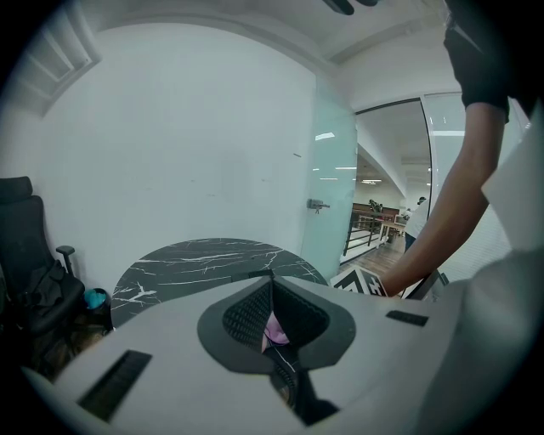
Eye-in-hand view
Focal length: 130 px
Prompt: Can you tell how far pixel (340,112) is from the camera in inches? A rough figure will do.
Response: Roughly 44 inches

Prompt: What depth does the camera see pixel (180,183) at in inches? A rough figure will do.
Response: Roughly 26 inches

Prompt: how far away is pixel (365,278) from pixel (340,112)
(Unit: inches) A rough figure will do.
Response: Roughly 68 inches

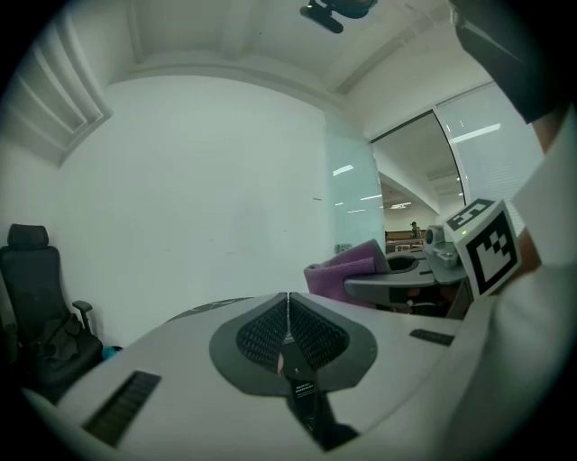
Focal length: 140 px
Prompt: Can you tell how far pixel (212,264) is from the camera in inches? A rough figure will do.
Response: Roughly 29 inches

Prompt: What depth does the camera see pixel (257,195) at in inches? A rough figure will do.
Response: Roughly 35 inches

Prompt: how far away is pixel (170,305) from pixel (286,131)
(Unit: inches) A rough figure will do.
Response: Roughly 59 inches

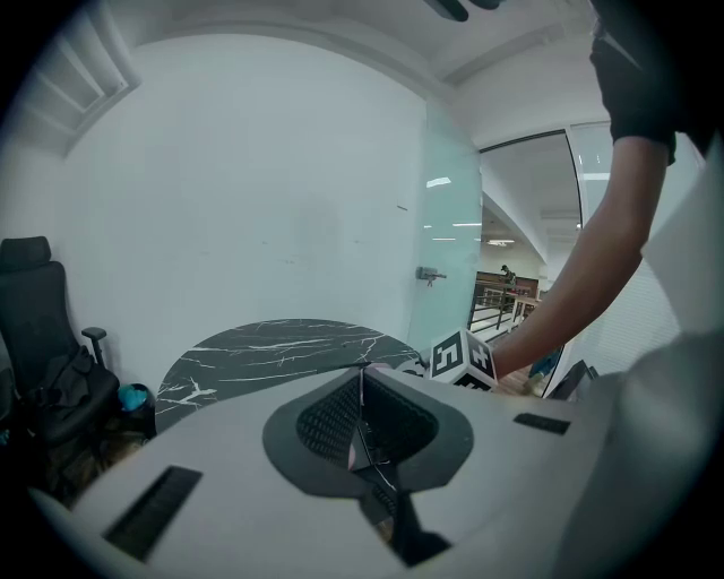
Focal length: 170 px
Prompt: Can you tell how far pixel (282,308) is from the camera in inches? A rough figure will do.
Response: Roughly 31 inches

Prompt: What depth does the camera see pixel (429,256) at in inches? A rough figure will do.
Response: Roughly 45 inches

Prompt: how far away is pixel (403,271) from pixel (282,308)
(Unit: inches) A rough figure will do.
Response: Roughly 29 inches

